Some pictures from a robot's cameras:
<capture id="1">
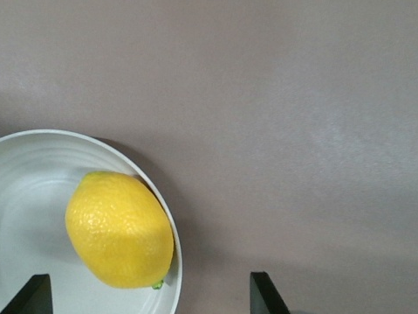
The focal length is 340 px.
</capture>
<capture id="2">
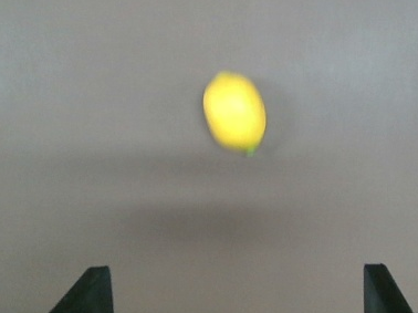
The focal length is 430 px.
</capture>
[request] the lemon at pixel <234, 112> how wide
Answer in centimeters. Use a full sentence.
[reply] The lemon at pixel <234, 112> is roughly 6.4cm across.
